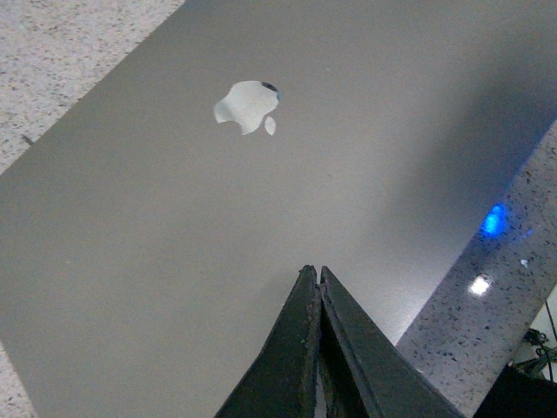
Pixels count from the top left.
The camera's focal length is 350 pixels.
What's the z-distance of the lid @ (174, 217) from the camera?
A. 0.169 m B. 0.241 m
A.
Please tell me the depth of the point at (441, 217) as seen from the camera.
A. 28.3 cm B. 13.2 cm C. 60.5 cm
B.
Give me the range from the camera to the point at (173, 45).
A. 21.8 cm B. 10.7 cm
A.
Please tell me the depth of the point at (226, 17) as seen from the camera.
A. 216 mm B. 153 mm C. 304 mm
A.
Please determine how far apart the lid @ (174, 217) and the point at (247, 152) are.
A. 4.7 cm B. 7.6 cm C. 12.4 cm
A.
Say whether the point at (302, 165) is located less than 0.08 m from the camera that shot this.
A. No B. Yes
A.
